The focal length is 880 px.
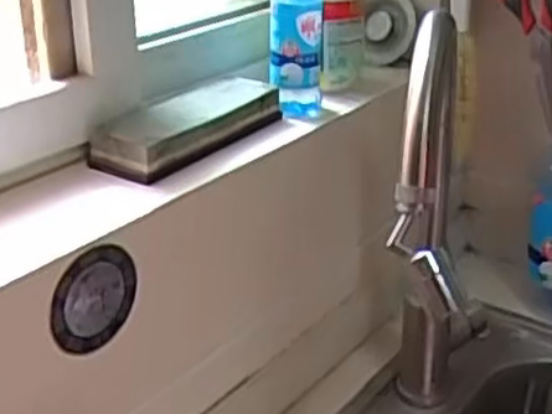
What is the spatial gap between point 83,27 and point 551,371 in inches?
23.18

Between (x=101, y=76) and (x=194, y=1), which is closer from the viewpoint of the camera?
(x=101, y=76)

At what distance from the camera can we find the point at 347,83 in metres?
0.886

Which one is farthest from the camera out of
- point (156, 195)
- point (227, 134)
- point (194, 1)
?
point (194, 1)

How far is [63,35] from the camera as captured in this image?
0.683 meters

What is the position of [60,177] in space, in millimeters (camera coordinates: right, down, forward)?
(-169, -24, 700)

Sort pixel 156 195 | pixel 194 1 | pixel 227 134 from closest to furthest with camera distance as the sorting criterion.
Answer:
pixel 156 195 → pixel 227 134 → pixel 194 1

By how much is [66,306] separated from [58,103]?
7.45 inches

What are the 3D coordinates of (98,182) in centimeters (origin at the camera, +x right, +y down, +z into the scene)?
(-13.7, -1.9, 68.9)

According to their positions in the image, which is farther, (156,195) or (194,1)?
(194,1)

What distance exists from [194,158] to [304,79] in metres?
0.162

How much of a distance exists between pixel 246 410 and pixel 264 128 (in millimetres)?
252

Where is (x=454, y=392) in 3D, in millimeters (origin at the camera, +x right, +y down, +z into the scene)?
(175, 180, 864)

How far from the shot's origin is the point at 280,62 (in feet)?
2.645

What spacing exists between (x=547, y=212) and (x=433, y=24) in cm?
38.8

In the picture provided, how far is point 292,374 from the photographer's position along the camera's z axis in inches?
32.77

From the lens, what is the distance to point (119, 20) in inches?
28.13

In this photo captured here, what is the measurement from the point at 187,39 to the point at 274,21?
0.297 ft

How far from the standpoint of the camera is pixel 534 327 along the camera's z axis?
964mm

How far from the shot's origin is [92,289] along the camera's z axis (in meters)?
0.617

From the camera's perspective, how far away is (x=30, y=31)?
0.681 metres

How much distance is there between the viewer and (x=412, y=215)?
0.551 meters
